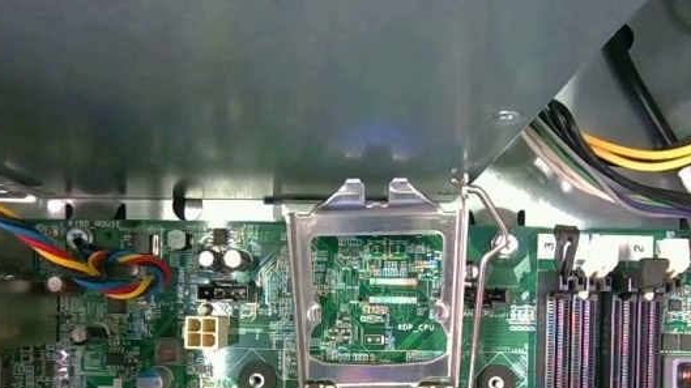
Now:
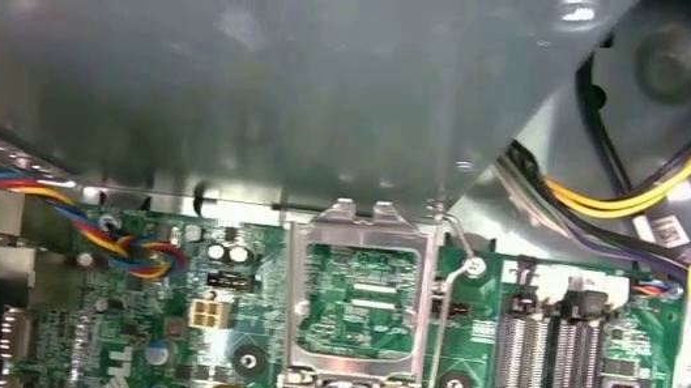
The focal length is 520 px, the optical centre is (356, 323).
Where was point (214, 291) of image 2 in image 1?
[209, 305]
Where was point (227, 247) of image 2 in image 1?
[218, 252]
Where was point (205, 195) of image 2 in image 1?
[187, 195]
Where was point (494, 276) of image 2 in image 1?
[528, 253]
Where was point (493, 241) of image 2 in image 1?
[521, 213]
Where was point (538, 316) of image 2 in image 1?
[585, 294]
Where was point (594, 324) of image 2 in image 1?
[650, 296]
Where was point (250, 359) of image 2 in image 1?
[258, 378]
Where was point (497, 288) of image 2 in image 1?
[532, 266]
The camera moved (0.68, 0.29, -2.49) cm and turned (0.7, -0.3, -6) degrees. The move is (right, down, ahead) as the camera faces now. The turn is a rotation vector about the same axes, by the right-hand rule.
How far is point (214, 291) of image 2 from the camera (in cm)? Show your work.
Same point in image 1: (209, 305)
Lens distortion: small
Without the rotation = (209, 305) rotated by (-0.7, 0.3, 6) degrees = (214, 296)
Disparity in y = 296 − 291 = 5 px, too small to triangulate
Estimated depth ≈ 18.5 cm
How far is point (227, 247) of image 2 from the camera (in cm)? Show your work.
Same point in image 1: (218, 252)
Lens distortion: small
Without the rotation = (218, 252) rotated by (-0.7, 0.3, 6) degrees = (229, 245)
Disparity in x = 229 − 227 = 2 px, too small to triangulate
Estimated depth ≈ 18.5 cm
